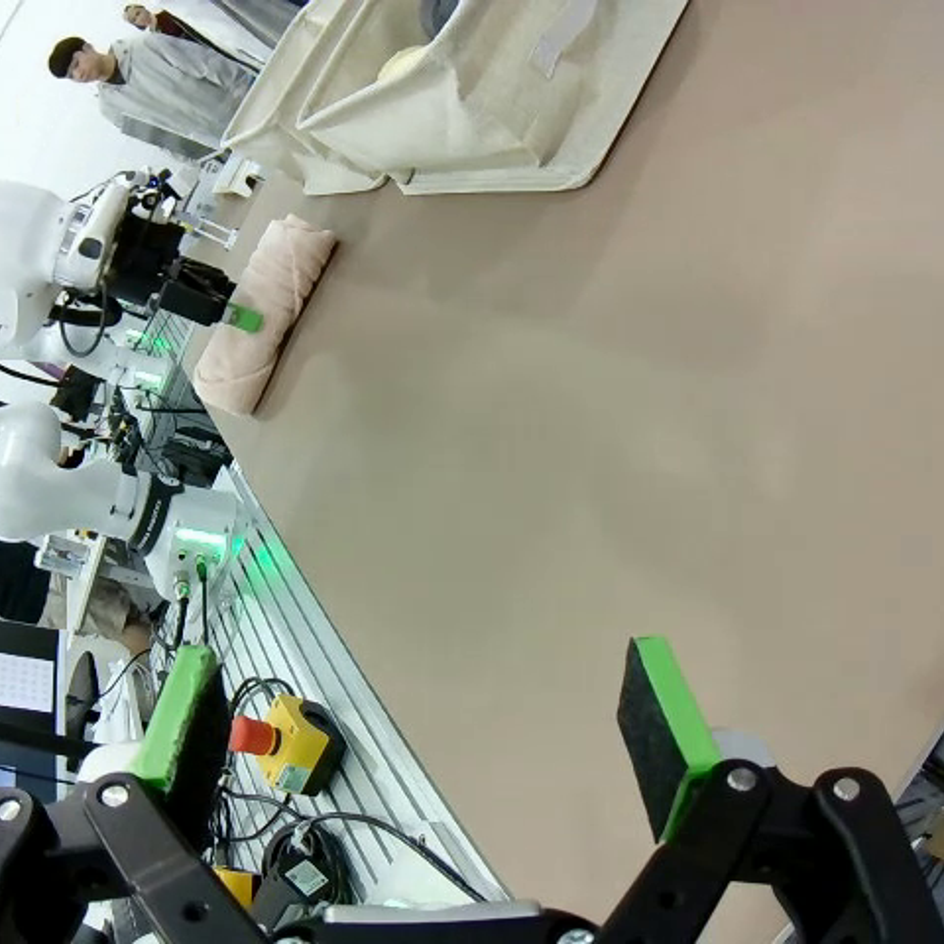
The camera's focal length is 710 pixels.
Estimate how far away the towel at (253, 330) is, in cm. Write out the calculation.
Actual span ~ 21.6 cm
Opposite edges: (215, 408), (307, 223)
Apparent span = sqrt((307 - 215)**2 + (408 - 223)**2) = 207 px
Depth = focal length * actual span / apparent span = 710 * 21.6 / 207 = 74.1 cm
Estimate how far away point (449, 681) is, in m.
0.36
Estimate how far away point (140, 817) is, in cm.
8.6
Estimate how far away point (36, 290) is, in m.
0.60
